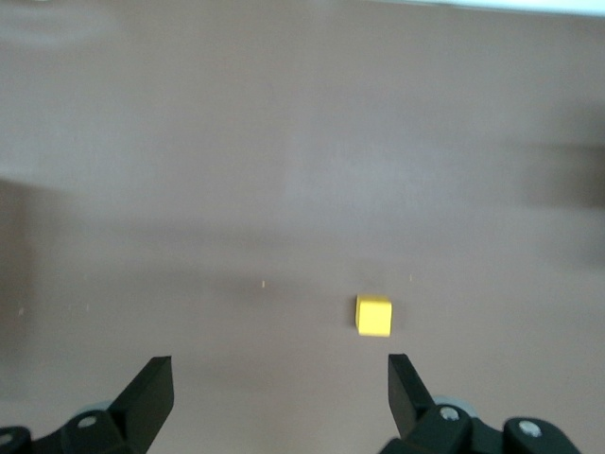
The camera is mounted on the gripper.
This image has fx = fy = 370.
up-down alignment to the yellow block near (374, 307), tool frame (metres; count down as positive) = 0.11
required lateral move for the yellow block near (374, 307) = right
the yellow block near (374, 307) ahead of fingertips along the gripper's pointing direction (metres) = 0.39
